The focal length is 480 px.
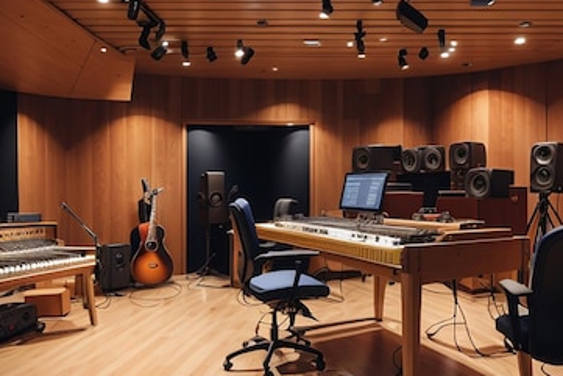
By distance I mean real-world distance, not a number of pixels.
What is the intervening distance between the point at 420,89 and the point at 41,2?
4722 millimetres

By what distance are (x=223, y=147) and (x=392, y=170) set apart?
8.70 ft

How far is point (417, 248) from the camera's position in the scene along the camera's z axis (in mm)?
2395

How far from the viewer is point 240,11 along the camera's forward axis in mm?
4565

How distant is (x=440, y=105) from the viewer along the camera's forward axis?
677 centimetres

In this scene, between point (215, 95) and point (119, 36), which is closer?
point (119, 36)

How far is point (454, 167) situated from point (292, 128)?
104 inches

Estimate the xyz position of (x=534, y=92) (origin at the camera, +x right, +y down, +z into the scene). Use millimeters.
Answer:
(3232, -1218, 5818)

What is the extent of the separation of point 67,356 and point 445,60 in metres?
5.10

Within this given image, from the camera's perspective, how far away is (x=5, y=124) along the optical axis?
6501 mm

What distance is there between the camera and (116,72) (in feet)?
20.8

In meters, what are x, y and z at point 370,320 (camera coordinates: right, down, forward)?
(0.85, 1.25, 4.41)

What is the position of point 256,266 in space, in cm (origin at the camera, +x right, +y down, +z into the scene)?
(-15, 53, 329)

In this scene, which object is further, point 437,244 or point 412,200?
point 412,200

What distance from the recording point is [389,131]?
273 inches

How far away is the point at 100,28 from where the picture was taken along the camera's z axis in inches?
207

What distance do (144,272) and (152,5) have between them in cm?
313

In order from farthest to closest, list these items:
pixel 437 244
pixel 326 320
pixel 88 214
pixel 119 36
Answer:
pixel 88 214 > pixel 119 36 > pixel 326 320 > pixel 437 244

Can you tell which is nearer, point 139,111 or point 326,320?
point 326,320

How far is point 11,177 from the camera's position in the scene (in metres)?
6.47

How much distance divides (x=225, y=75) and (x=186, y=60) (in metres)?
1.02

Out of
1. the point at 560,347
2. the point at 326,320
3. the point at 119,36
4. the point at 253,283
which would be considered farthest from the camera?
the point at 119,36

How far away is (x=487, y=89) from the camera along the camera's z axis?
623 cm
